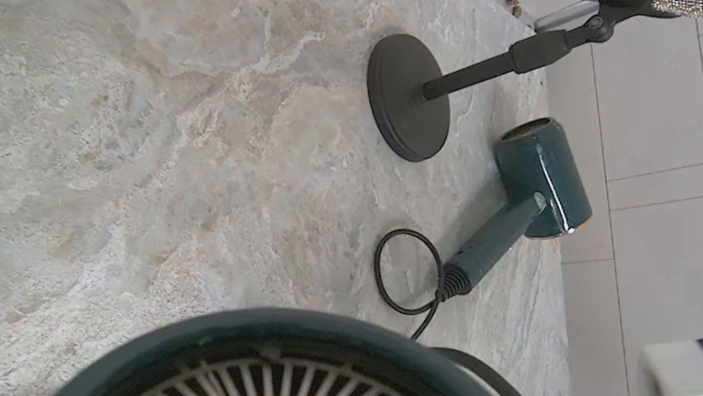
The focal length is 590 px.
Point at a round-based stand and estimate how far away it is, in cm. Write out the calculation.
Pixel: (410, 120)
Edges: (394, 34), (421, 160)
Span in pixels = sqrt((421 - 394)**2 + (160 - 34)**2) = 129 px
Real span ~ 11.2 cm
Depth = focal length * real span / span in pixels = 590 * 11.2 / 129 = 51.2 cm
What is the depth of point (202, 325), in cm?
8.9
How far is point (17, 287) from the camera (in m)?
0.29
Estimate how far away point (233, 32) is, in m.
0.41
